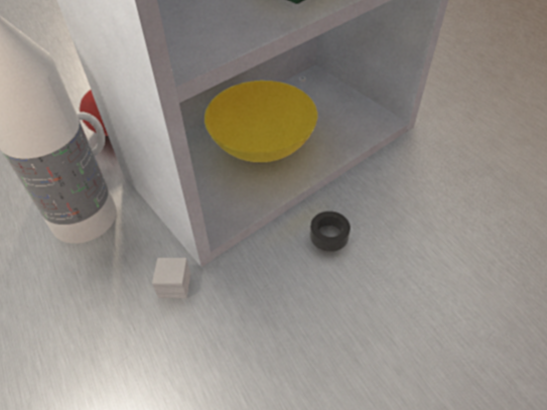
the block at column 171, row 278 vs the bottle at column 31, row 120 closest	the bottle
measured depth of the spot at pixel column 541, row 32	90.2 centimetres
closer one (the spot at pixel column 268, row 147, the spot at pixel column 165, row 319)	the spot at pixel column 165, row 319
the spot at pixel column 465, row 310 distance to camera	53.9 centimetres
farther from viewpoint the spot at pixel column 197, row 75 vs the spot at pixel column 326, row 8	the spot at pixel column 326, row 8
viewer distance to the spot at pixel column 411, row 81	67.1 centimetres
